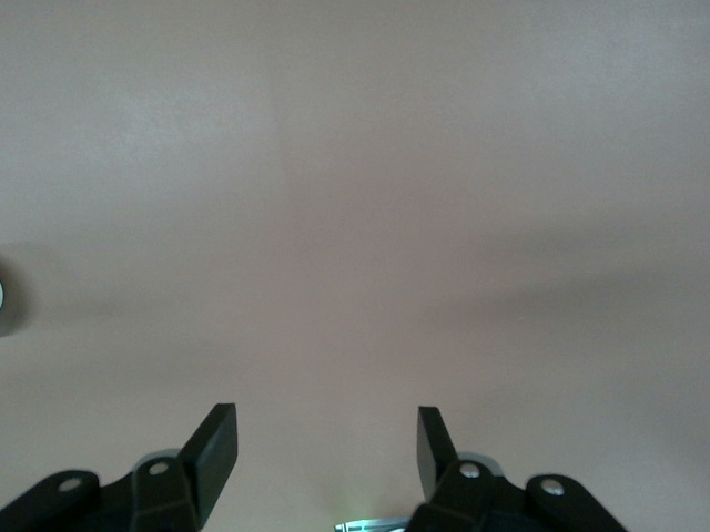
In three-dimensional space, how far apart are point (234, 105) and point (448, 427) in centimeters? Number only.
51.1
How far is point (234, 105) from where the picture was taken in centimeters? Number only.
50.3
What's the distance to point (73, 192) from the camera position in centimeters? Number only.
53.2
Say the depth of point (448, 427). I need it in centimeters. Number only.
60.8
Which of point (661, 345) and point (67, 494) is the camera farther from?
point (661, 345)
Can you tell if point (488, 478) is closer to the camera than point (404, 308)? Reply YES or NO.
YES
Point (67, 494) and point (73, 192): distance in centimeters? Number only.
53.9
Determine the distance from point (661, 345) to point (404, 308). I need it in centimeters. Number only.
35.1
